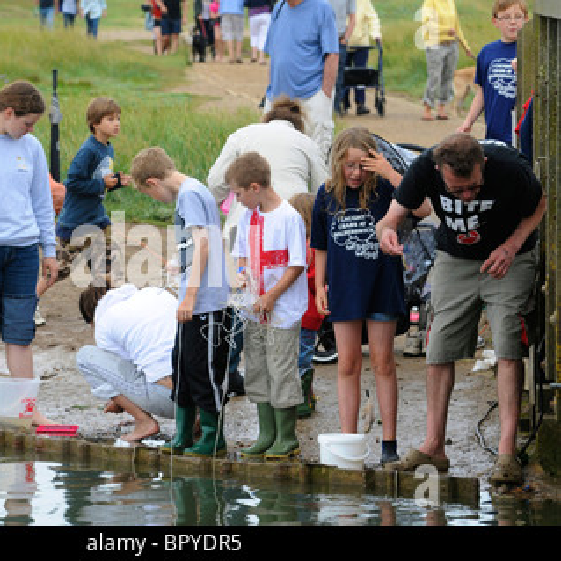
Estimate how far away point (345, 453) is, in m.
12.583
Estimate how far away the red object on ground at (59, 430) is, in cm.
1439.6
